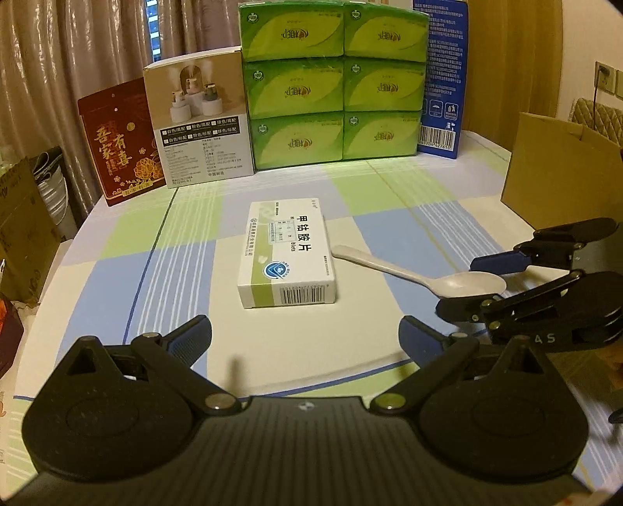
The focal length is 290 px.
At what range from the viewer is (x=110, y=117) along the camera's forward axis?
282mm

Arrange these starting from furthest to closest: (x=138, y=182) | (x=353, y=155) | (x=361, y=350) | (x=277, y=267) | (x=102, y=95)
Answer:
(x=353, y=155), (x=138, y=182), (x=102, y=95), (x=277, y=267), (x=361, y=350)

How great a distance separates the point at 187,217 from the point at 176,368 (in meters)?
0.272

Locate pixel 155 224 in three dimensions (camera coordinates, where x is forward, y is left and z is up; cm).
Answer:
(30.9, 17.7, 2.8)

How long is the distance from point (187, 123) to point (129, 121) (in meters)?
0.082

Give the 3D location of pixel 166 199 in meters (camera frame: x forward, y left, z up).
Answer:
(0.352, 0.185, 0.064)

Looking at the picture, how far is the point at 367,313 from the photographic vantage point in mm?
206

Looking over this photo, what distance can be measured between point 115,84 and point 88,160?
0.366 m

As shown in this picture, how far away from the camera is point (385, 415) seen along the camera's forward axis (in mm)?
57

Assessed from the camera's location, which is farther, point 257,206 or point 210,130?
point 210,130

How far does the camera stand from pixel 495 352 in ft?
0.253

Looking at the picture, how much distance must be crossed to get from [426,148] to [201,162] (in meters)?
0.358

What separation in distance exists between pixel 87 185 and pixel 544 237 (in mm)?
1505

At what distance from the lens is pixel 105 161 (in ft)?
1.019

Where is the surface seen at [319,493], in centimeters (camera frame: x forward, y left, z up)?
(3.6, -0.2, -4.1)

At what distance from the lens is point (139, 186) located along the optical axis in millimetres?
362

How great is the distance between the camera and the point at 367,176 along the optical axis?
1.240ft

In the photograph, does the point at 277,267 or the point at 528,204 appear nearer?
the point at 277,267

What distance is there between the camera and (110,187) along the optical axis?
0.335 meters

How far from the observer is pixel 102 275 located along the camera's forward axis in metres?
0.241

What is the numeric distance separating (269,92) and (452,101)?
0.283 m

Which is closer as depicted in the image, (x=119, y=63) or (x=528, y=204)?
(x=528, y=204)

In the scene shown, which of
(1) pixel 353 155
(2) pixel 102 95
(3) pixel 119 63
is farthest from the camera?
(3) pixel 119 63
